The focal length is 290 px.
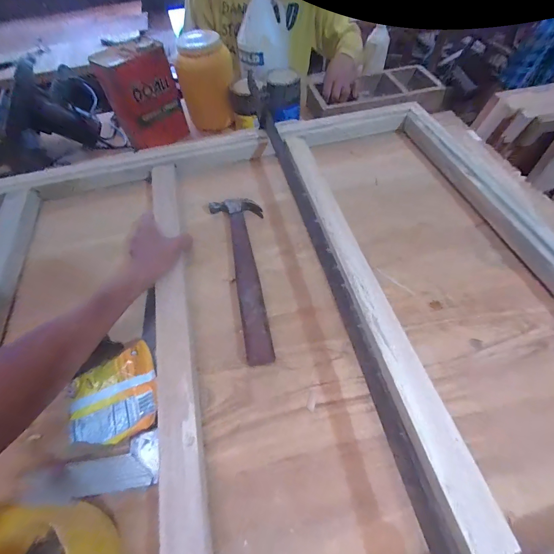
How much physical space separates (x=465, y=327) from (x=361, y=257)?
18.5cm

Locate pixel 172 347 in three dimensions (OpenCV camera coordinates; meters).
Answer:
(-0.143, 0.097, 0.404)

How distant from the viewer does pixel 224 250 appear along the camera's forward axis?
0.53m

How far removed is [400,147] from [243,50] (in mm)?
569

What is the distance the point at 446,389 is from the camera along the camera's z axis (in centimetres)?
40.1

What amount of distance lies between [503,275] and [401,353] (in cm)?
25.3

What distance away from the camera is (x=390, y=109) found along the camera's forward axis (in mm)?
707

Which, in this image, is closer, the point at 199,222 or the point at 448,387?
the point at 448,387

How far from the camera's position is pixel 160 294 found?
442 millimetres

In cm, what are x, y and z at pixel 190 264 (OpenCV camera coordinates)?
(-14.3, -2.0, 48.7)

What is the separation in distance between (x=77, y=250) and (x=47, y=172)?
214 mm

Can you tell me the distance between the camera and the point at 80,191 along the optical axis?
0.59m

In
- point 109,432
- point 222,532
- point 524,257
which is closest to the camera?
point 222,532

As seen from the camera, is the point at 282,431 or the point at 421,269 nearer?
the point at 282,431

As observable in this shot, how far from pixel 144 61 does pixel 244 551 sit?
0.99m

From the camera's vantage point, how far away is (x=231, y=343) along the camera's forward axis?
44.0 centimetres

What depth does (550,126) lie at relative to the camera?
129.0cm

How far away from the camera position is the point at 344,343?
1.428 ft

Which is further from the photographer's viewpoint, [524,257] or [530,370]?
[524,257]

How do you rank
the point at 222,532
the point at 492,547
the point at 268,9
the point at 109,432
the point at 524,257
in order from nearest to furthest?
the point at 492,547 < the point at 222,532 < the point at 109,432 < the point at 524,257 < the point at 268,9

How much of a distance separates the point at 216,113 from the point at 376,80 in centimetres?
53.6

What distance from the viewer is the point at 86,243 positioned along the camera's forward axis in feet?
1.81

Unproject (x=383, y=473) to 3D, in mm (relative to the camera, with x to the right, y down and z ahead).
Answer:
(126, 232, 349)
